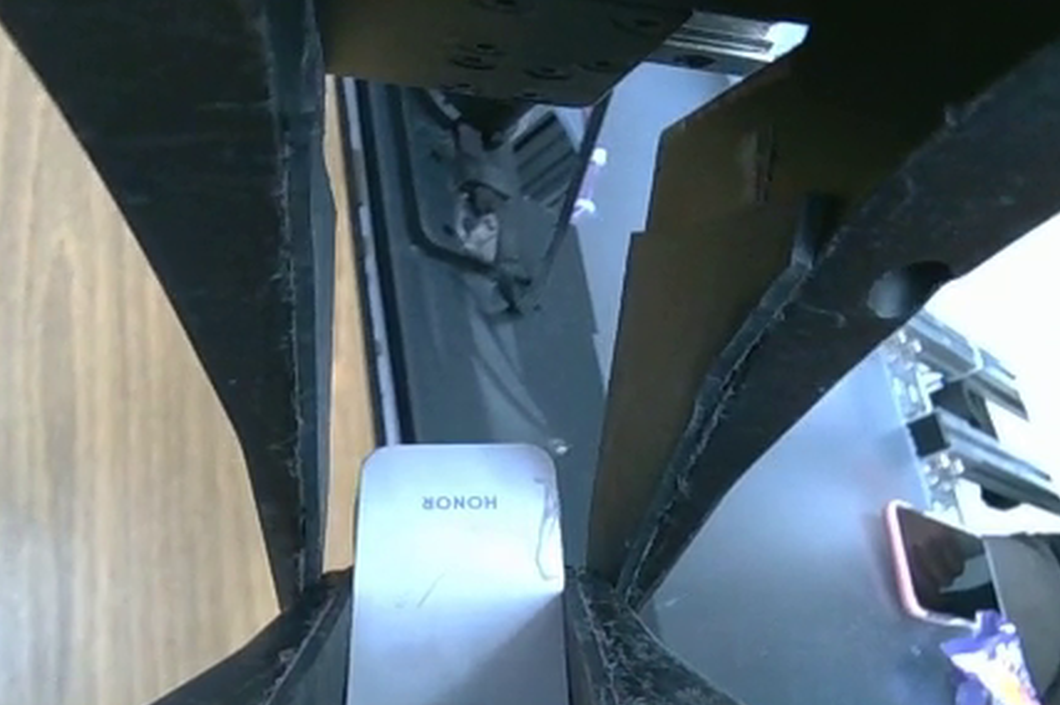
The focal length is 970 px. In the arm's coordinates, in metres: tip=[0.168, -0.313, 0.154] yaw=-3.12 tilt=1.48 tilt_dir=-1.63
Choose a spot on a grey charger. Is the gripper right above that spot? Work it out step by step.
Grey charger: pixel (458, 572)
Spot straight below the gripper: (463, 578)
Offset right in the picture ≈ -0.010 m
Offset up in the picture ≈ -0.007 m
Picture right, in the arm's axes = (cos(yaw), sin(yaw)) = (cos(-3.12), sin(-3.12)) = (-1.000, -0.022)
Picture up, in the arm's axes = (-sin(yaw), cos(yaw)) = (0.022, -1.000)
Move = offset right × picture right + offset up × picture up = -0.010 × (-1.000, -0.022) + (-0.007) × (0.022, -1.000) = (0.010, 0.007) m
Goal = tip + move = (0.168, -0.313) + (0.010, 0.007) = (0.178, -0.306) m
Length of the move = √(0.010² + 0.007²) = 0.012 m
Lined up (within 0.02 m)? 0.012 < 0.02, so yes
